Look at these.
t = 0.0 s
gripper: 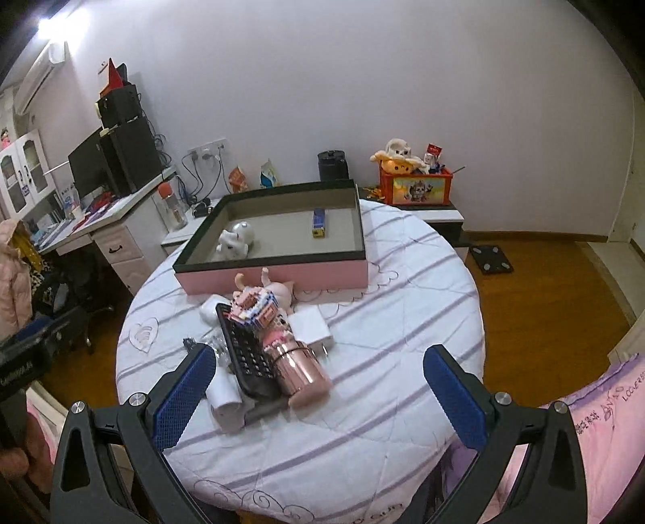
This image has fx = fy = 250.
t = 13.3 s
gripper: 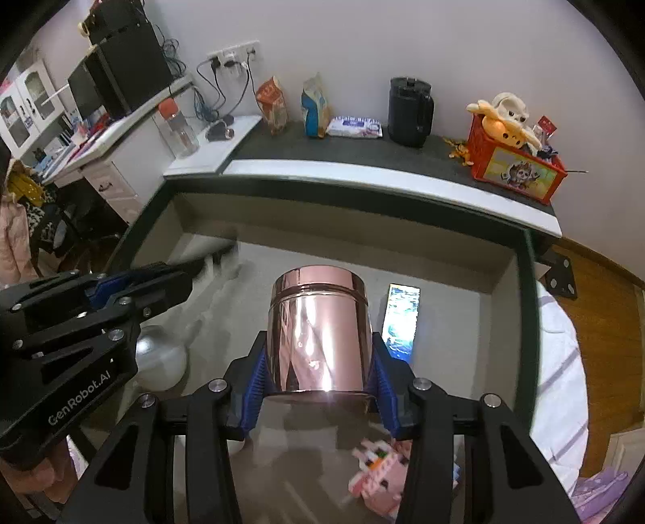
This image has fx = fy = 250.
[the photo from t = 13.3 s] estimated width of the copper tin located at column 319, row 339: 4.2 cm
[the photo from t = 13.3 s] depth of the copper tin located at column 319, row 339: 8.7 cm
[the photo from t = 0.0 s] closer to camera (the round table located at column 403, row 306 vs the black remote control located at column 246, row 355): The black remote control
